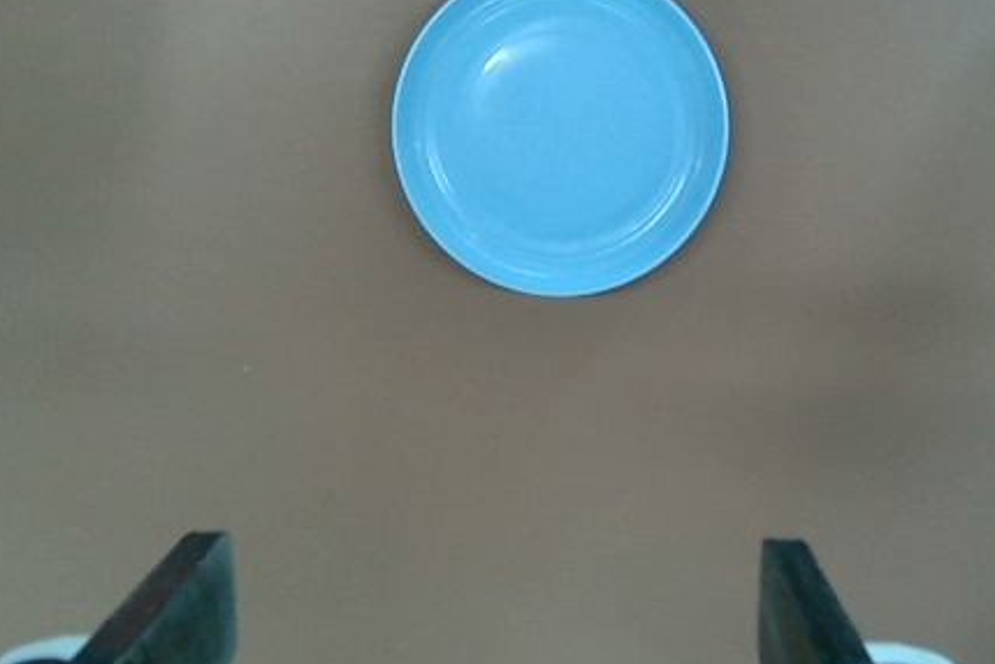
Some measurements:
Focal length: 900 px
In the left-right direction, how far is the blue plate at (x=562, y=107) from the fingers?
0.013 m to the right

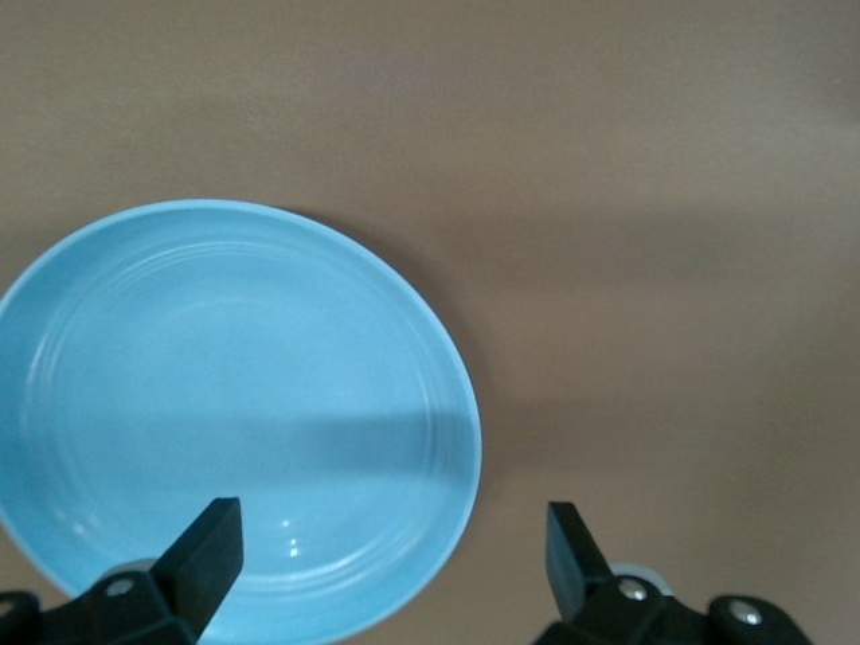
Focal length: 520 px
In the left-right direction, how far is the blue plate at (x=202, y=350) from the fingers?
0.084 m to the left

